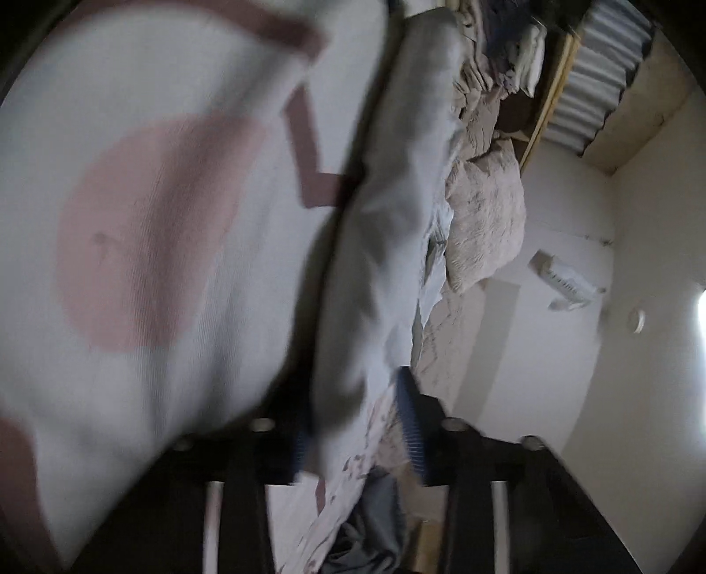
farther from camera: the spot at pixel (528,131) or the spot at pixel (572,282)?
the spot at pixel (572,282)
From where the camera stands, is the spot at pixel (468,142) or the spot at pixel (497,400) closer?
the spot at pixel (468,142)
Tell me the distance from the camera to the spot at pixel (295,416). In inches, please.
3 inches
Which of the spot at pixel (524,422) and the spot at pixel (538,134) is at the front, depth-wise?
the spot at pixel (538,134)
